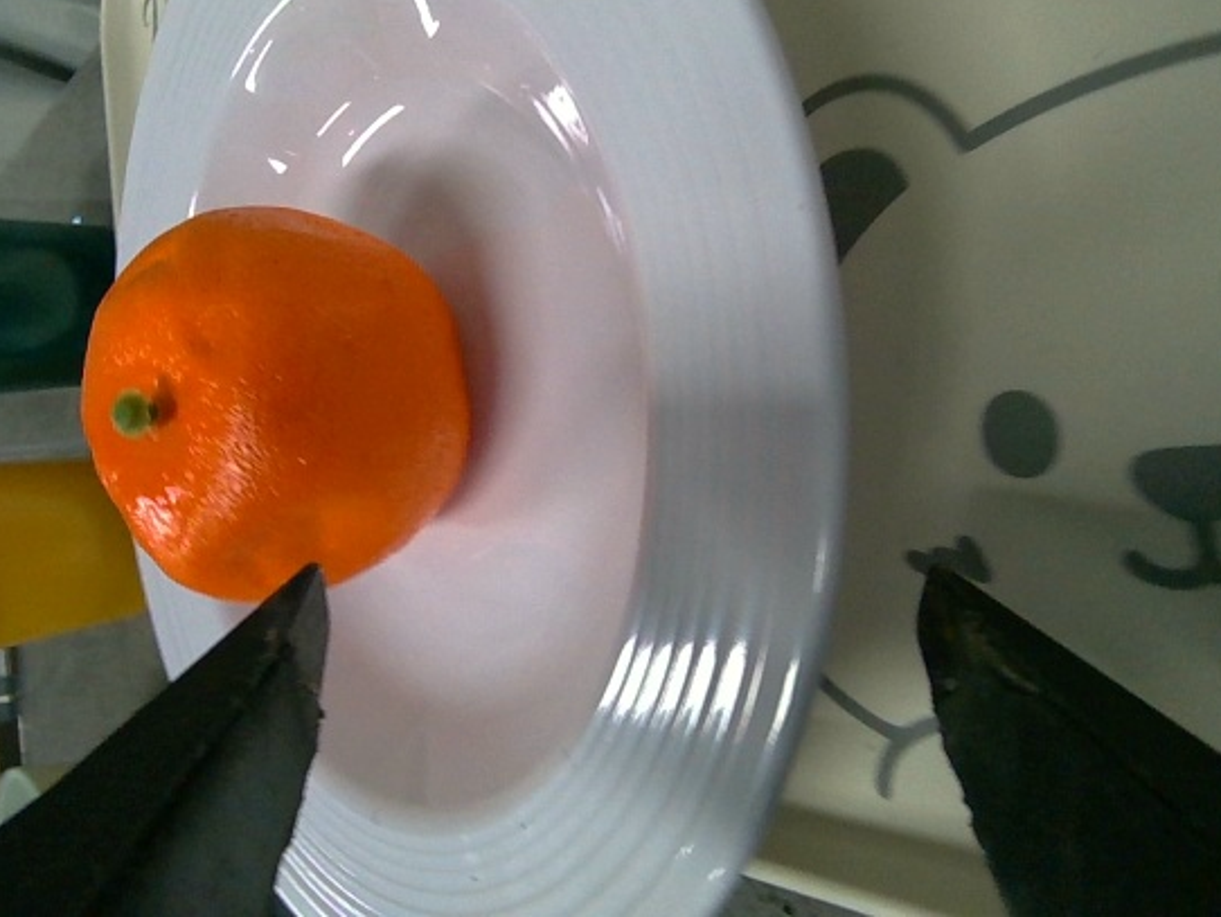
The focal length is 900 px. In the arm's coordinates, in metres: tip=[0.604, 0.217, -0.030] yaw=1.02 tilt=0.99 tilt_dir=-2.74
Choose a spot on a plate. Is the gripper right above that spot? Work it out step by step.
Plate: pixel (348, 25)
Going straight down, the gripper lands at: (704, 568)
Offset right in the picture ≈ -0.094 m
Offset up in the picture ≈ 0.094 m
Picture right, in the arm's axes = (cos(yaw), sin(yaw)) = (cos(1.02), sin(1.02)) = (0.523, 0.852)
Picture up, in the arm's axes = (-sin(yaw), cos(yaw)) = (-0.852, 0.523)
Move = offset right × picture right + offset up × picture up = -0.094 × (0.523, 0.852) + 0.094 × (-0.852, 0.523) = (-0.129, -0.031) m
Target = tip + move = (0.604, 0.217) + (-0.129, -0.031) = (0.475, 0.186) m
Distance to move = √((-0.129)² + (-0.031)²) = 0.133 m
Lined up (within 0.02 m)? 0.133 ≥ 0.02, so no
